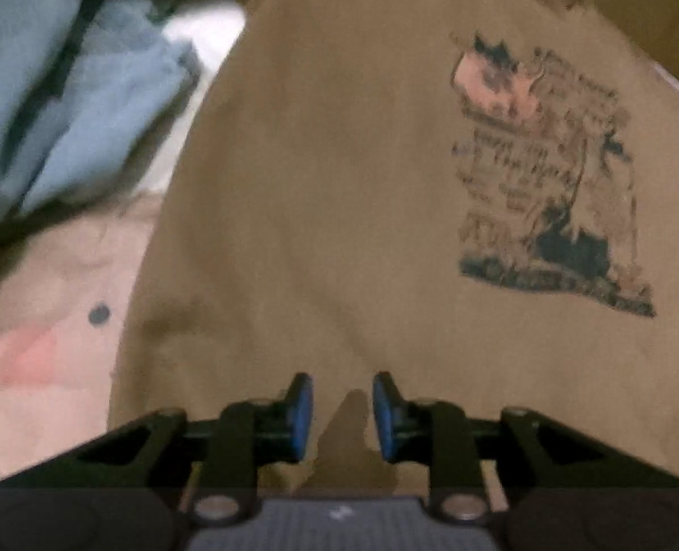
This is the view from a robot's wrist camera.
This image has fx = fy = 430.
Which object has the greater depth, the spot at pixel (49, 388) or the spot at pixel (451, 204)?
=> The spot at pixel (451, 204)
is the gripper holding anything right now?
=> no, the jaws are open and empty
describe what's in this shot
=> An open black gripper with blue-tipped fingers is over a brown printed garment, with blue fabric and a pale pink cloth off to the left.
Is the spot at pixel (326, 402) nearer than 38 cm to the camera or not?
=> Yes
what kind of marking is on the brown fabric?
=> It has a printed graphic with dark lettering, dark shapes and a pinkish-orange patch.
